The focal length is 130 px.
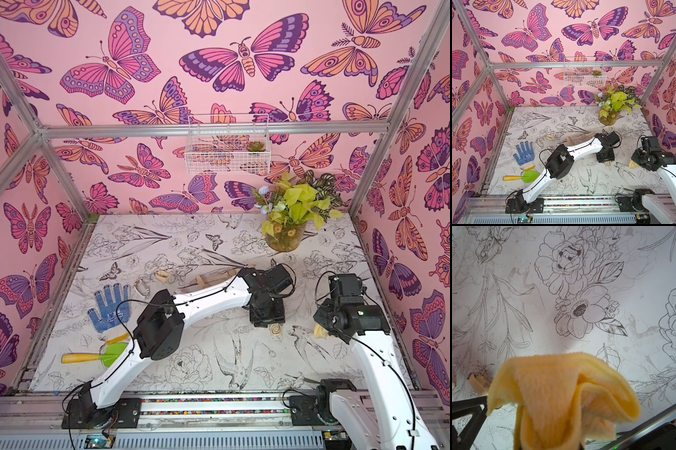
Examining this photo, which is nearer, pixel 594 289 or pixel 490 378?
pixel 594 289

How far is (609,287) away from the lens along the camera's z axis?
8.14 inches

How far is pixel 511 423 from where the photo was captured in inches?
9.32

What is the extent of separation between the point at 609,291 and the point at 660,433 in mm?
219

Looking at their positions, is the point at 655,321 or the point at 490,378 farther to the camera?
the point at 490,378

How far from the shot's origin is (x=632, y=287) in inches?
8.07

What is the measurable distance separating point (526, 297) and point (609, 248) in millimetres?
150

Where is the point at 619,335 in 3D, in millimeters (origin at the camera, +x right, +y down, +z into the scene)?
(87, -5, 212)

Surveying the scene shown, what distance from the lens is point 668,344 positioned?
20.8cm

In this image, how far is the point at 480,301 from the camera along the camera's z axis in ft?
0.727

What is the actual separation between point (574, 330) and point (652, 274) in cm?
13.6

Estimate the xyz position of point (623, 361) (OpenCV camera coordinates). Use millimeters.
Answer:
(94, 35, 215)

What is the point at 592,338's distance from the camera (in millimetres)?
215

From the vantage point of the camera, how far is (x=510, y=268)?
21.4 cm

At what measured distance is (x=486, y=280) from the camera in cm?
21.8

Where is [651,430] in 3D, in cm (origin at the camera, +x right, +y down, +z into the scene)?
(13.7, 13.6, 21.8)

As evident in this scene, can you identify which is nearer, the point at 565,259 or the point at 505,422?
the point at 565,259

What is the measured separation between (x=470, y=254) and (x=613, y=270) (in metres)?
0.257

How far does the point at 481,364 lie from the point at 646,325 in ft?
0.971

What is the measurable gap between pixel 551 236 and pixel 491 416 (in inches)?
12.96

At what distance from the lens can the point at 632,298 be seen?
0.676ft
